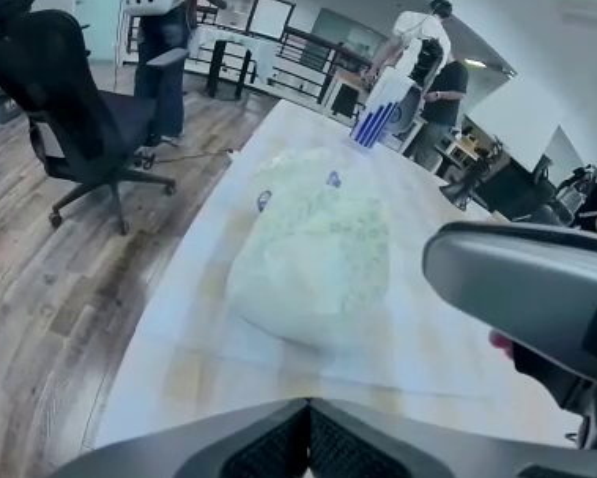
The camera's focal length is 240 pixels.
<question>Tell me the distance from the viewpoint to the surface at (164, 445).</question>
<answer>About 5.2 centimetres</answer>
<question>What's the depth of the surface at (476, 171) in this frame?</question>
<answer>About 53.4 centimetres</answer>
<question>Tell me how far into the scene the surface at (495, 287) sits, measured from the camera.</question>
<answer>About 6.7 centimetres</answer>
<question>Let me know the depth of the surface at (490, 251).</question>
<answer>About 6.9 centimetres</answer>
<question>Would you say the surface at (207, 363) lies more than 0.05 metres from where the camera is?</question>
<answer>Yep</answer>
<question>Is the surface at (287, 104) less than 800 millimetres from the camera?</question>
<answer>Yep</answer>
